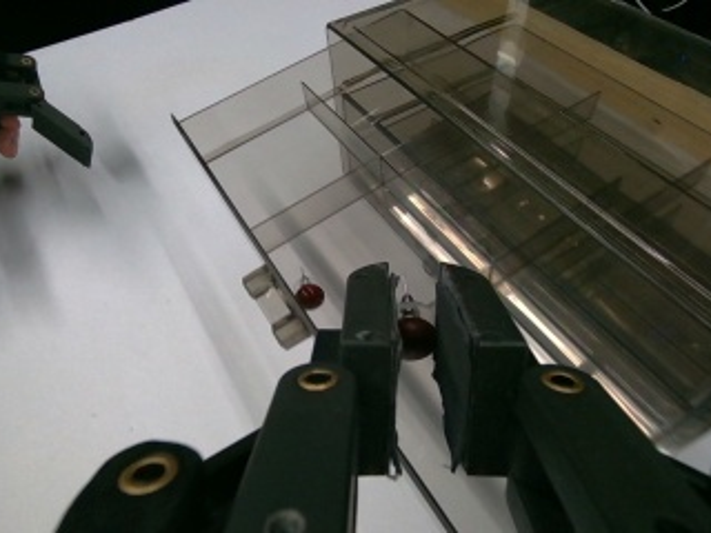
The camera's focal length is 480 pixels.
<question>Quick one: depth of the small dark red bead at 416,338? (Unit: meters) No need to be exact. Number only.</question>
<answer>0.10</answer>
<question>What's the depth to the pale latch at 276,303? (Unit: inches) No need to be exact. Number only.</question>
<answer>7</answer>
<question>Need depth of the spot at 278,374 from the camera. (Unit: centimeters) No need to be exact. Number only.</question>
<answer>25</answer>
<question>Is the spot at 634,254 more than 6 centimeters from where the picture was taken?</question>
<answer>Yes</answer>
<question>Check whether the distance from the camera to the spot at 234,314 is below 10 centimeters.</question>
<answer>No</answer>
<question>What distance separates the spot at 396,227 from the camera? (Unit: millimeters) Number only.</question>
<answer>285</answer>
